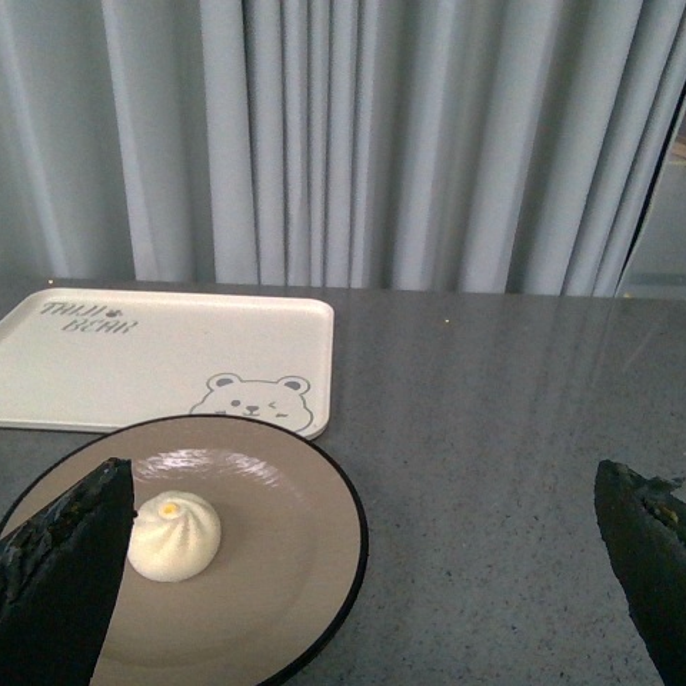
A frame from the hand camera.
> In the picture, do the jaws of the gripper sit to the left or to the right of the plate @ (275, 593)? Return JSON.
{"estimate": "right"}
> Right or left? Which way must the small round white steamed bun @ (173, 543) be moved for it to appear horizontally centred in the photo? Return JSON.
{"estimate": "right"}
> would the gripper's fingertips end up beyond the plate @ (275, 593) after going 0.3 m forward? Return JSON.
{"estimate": true}
